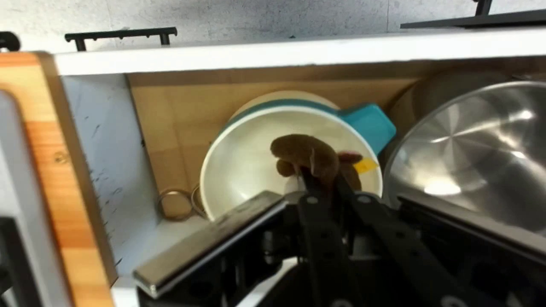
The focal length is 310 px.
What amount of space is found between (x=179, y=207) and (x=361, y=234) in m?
0.22

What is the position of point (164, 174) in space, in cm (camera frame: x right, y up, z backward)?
(-10.0, -1.9, -28.8)

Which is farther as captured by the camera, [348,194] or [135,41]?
[135,41]

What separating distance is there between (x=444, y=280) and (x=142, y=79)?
24.4 cm

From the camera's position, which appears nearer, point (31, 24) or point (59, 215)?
point (59, 215)

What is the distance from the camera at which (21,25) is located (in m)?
0.74

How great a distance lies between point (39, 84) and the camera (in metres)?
0.17

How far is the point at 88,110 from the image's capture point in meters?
0.20

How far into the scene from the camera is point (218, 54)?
0.560 ft

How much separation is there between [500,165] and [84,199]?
0.973 feet

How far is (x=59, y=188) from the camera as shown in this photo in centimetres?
19.4

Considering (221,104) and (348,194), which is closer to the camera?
(348,194)

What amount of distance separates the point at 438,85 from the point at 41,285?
0.975 ft

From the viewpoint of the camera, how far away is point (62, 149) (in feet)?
0.61

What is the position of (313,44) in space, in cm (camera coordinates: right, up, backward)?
(2.2, 5.8, -16.6)

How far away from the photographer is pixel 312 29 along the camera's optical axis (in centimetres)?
68.9

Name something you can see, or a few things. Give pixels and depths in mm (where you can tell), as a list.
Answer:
- brown plush toy (304, 151)
- pale teal-rimmed bowl (239, 171)
- shiny steel bowl (451, 141): 240 mm

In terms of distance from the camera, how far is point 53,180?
7.57 inches
